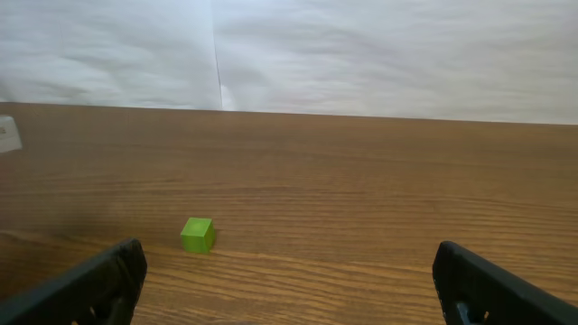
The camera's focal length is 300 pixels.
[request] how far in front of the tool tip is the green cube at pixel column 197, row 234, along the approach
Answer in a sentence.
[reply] Only counting the approach direction, the green cube at pixel column 197, row 234 is forward of the fingertip plane by 0.159 m.
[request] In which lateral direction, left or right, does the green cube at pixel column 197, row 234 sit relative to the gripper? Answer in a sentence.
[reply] Relative to my fingers, the green cube at pixel column 197, row 234 is on my left.
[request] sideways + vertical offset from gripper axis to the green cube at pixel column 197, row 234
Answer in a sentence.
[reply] To line the gripper up with the green cube at pixel column 197, row 234 in its own frame, it should move 0.096 m left and 0.133 m down.
